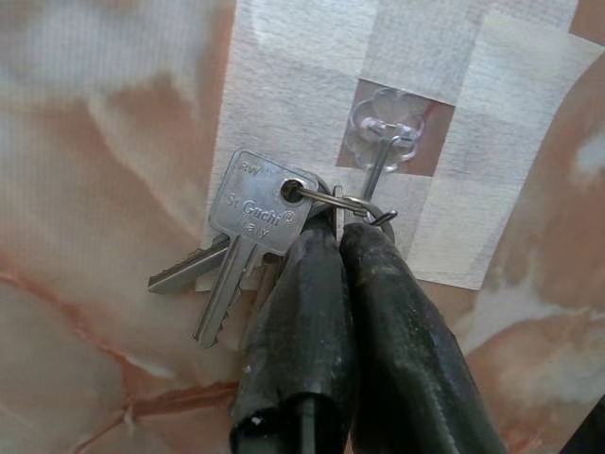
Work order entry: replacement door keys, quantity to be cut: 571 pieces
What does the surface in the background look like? Marble-patterned, in pinkish-brown and white
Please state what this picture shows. The picture shows a dark two-fingered gripper at a ring of silver keys beside a clear hook taped to a marble-patterned surface.
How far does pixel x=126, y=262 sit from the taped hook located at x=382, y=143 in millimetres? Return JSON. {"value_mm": 79}
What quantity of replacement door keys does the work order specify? 571 pieces
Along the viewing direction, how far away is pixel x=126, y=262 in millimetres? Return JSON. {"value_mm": 105}
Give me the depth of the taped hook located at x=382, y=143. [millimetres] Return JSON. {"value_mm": 106}
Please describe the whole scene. A pair of dark gripper fingers reaches in from the bottom of the view towards a ring holding silver keys. Above them, a clear plastic and metal hook is surrounded by strips of whitish tape. The surface behind has a marble-like pattern in pinkish-brown and white.
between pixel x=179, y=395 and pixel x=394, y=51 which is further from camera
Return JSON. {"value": "pixel x=179, y=395"}
